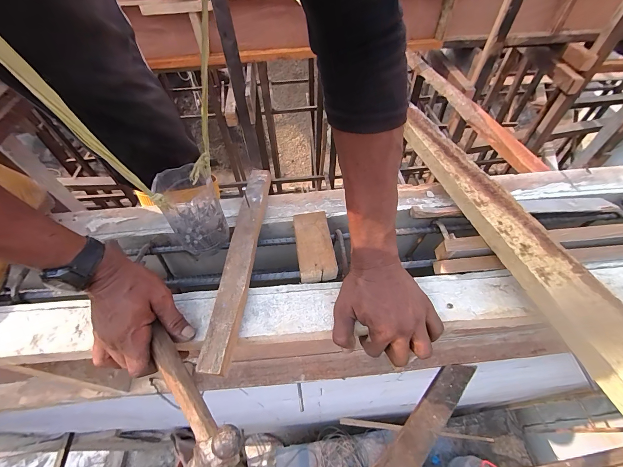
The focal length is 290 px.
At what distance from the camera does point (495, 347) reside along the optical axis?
26.29 inches

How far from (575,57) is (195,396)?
207.3 cm

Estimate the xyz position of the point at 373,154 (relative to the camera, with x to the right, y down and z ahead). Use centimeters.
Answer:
(6.2, -7.9, 28.7)

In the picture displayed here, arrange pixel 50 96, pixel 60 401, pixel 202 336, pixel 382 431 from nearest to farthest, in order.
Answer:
1. pixel 50 96
2. pixel 202 336
3. pixel 60 401
4. pixel 382 431

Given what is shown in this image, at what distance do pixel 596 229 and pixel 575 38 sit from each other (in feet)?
5.36

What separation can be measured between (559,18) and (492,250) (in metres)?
1.67

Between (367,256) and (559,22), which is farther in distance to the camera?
(559,22)

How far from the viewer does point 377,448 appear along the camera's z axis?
7.282 feet

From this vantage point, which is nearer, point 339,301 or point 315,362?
point 339,301

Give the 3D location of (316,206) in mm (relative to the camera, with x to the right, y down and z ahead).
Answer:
(8, -45, 469)

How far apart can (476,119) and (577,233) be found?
2.697 feet

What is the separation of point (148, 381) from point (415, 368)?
590 millimetres

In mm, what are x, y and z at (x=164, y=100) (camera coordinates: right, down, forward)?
(-226, -203, 440)

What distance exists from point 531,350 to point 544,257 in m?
0.48

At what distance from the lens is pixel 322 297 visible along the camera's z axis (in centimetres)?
37.4

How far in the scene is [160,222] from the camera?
0.45 m

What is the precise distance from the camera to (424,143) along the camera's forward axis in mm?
460

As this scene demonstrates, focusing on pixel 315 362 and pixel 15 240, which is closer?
pixel 15 240

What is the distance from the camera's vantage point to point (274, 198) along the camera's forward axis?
47.2 cm

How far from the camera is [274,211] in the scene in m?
0.47

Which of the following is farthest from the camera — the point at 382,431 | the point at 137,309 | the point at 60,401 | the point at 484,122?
the point at 382,431

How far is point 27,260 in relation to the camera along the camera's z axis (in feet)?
0.88

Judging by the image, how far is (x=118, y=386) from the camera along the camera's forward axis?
58.3 centimetres
